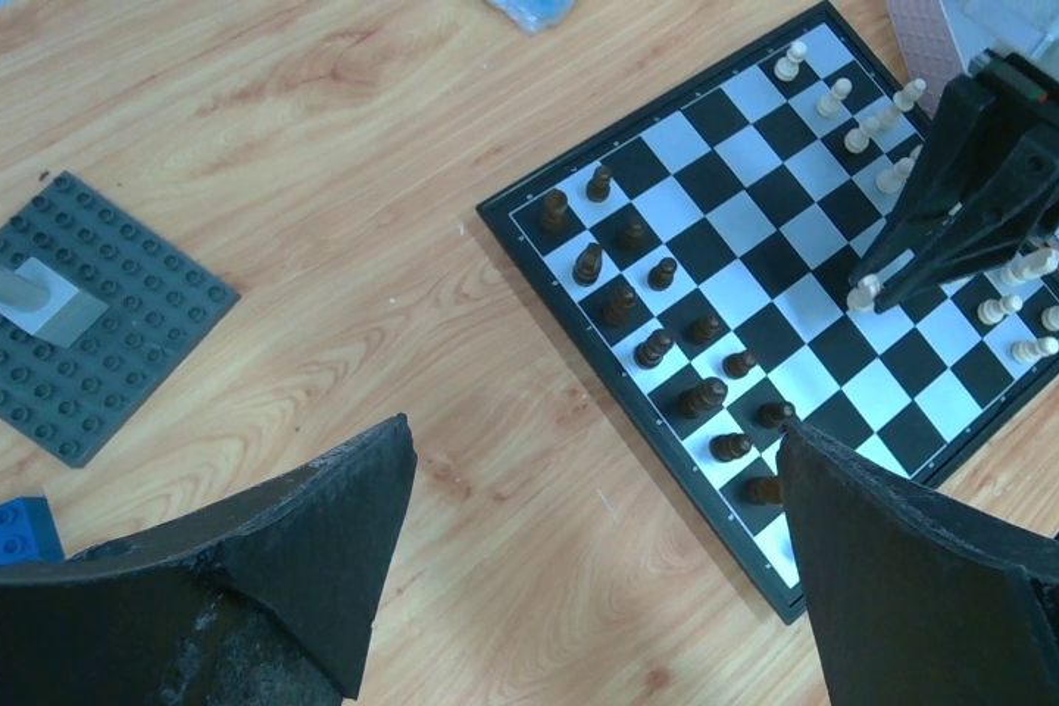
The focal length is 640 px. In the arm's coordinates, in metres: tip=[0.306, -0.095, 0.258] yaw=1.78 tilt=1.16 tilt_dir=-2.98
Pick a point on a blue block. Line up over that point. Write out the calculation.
Blue block: at (11, 533)
Spot straight below the gripper: (553, 494)
Offset right in the picture ≈ -0.280 m
Offset up in the picture ≈ -0.027 m
Picture right, in the arm's axes = (cos(yaw), sin(yaw)) = (cos(1.78), sin(1.78)) = (-0.208, 0.978)
Picture up, in the arm's axes = (-sin(yaw), cos(yaw)) = (-0.978, -0.208)
Move = offset right × picture right + offset up × picture up = -0.280 × (-0.208, 0.978) + (-0.027) × (-0.978, -0.208) = (0.085, -0.268) m
Target = tip + move = (0.306, -0.095) + (0.085, -0.268) = (0.391, -0.363) m
Length of the move = √(0.085² + (-0.268)²) = 0.281 m
Already lined up (within 0.02 m)? 0.281 ≥ 0.02, so no
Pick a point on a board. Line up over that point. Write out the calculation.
Board: at (761, 205)
Spot straight below the gripper: (553, 494)
Offset right in the picture ≈ 0.134 m
Offset up in the picture ≈ 0.191 m
Picture right, in the arm's axes = (cos(yaw), sin(yaw)) = (cos(1.78), sin(1.78)) = (-0.208, 0.978)
Picture up, in the arm's axes = (-sin(yaw), cos(yaw)) = (-0.978, -0.208)
Move = offset right × picture right + offset up × picture up = 0.134 × (-0.208, 0.978) + 0.191 × (-0.978, -0.208) = (-0.215, 0.091) m
Target = tip + move = (0.306, -0.095) + (-0.215, 0.091) = (0.091, -0.004) m
Length of the move = √((-0.215)² + 0.091²) = 0.233 m
Already lined up (within 0.02 m)? 0.233 ≥ 0.02, so no
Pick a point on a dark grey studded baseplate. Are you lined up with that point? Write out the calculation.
Dark grey studded baseplate: at (68, 393)
Spot straight below the gripper: (553, 494)
Offset right in the picture ≈ -0.274 m
Offset up in the picture ≈ 0.049 m
Picture right, in the arm's axes = (cos(yaw), sin(yaw)) = (cos(1.78), sin(1.78)) = (-0.208, 0.978)
Picture up, in the arm's axes = (-sin(yaw), cos(yaw)) = (-0.978, -0.208)
Move = offset right × picture right + offset up × picture up = -0.274 × (-0.208, 0.978) + 0.049 × (-0.978, -0.208) = (0.009, -0.278) m
Target = tip + move = (0.306, -0.095) + (0.009, -0.278) = (0.315, -0.373) m
Length of the move = √(0.009² + (-0.278)²) = 0.278 m
Lined up (within 0.02 m)? 0.278 ≥ 0.02, so no
